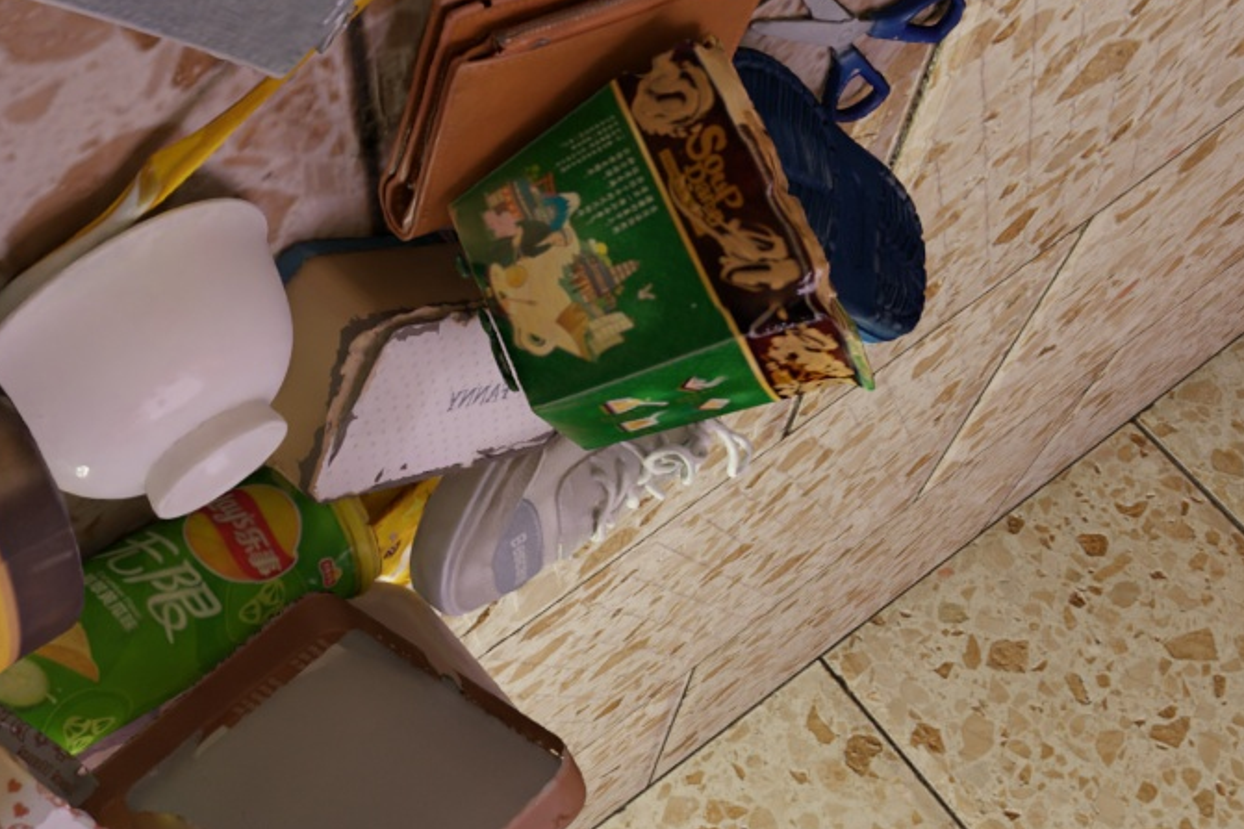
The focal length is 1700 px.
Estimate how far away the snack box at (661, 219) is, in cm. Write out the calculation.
Opposite edges: (599, 89), (742, 411)
Actual size ≈ 11.8 cm
Apparent size = √((742 - 599)² + (411 - 89)²) = 352 px
Distance = focal length · actual size / apparent size = 1700 · 11.8 / 352 = 57.0 cm
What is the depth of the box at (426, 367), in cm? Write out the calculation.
Opposite edges: (286, 427), (552, 427)
Actual size ≈ 10.4 cm
Apparent size = 552 - 286 = 266 px
Distance = focal length · actual size / apparent size = 1700 · 10.4 / 266 = 66.5 cm
